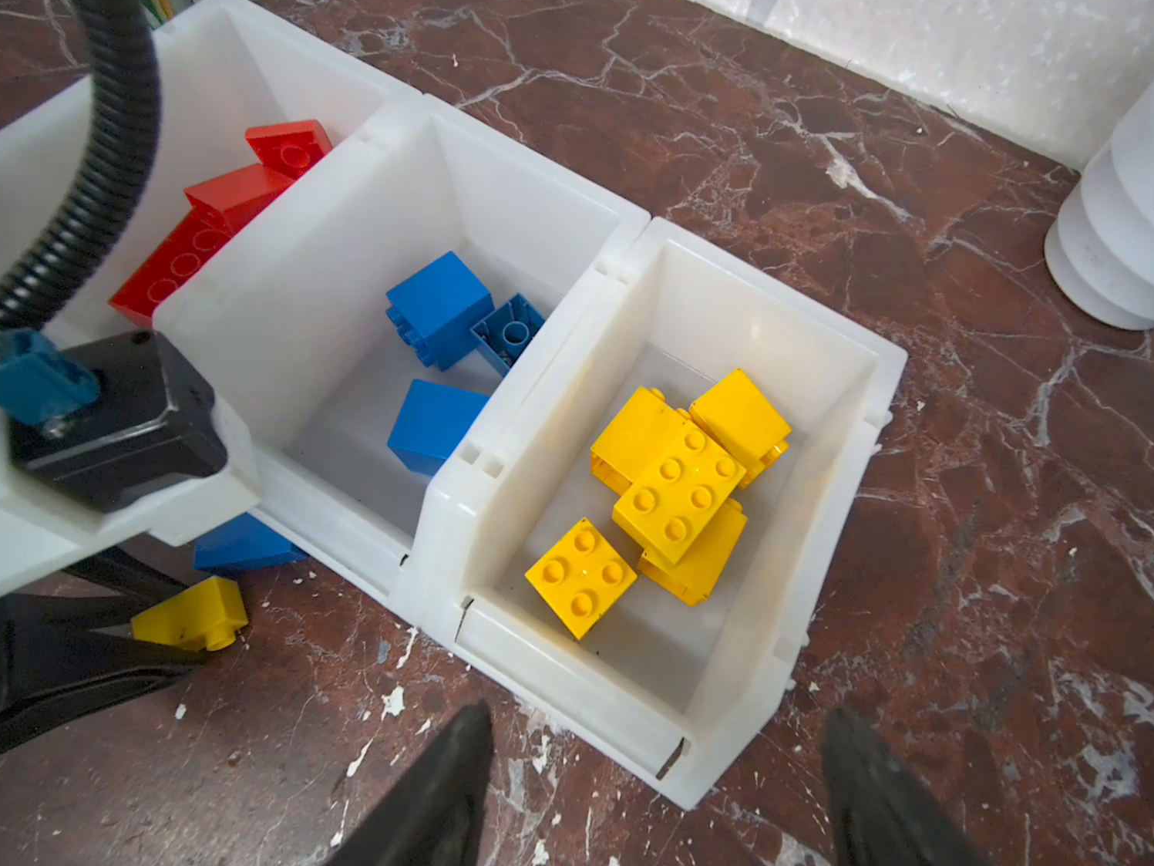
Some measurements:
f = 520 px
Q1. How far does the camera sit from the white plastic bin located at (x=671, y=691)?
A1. 23.0 cm

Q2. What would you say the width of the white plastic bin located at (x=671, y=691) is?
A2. 11.9 cm

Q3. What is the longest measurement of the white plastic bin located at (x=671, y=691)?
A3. 18.4 cm

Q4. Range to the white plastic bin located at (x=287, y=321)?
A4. 21.8 cm

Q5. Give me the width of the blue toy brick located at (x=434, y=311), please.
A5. 4.5 cm

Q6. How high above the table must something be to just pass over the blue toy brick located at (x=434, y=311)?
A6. 3.6 cm

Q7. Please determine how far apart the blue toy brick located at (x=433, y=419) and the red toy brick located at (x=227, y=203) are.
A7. 14.4 cm

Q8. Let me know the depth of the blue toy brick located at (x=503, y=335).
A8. 26.2 cm

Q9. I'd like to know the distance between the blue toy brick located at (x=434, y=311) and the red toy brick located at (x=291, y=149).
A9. 12.2 cm

